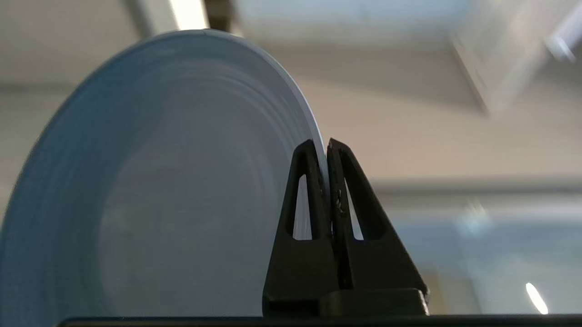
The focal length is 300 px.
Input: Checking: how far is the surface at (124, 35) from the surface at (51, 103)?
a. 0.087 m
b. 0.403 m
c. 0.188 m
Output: c
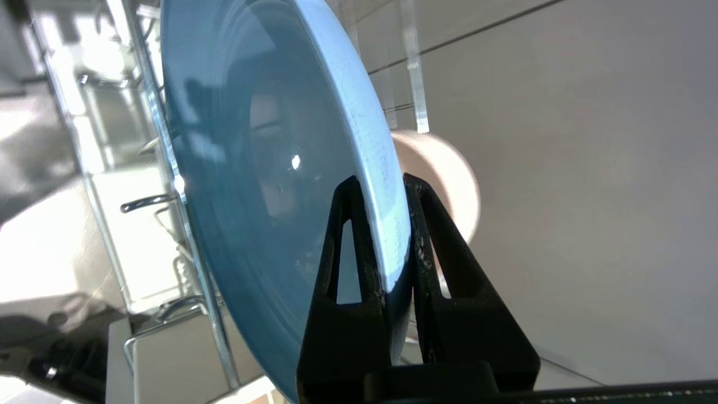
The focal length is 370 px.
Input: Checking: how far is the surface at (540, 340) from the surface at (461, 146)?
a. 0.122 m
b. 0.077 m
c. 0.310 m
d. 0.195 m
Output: d
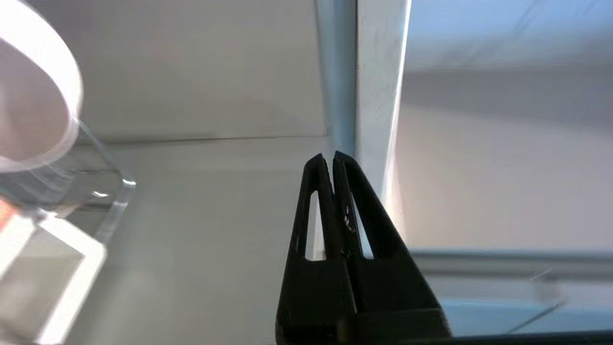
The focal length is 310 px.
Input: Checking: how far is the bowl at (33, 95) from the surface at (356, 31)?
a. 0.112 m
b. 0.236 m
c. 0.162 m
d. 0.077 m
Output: b
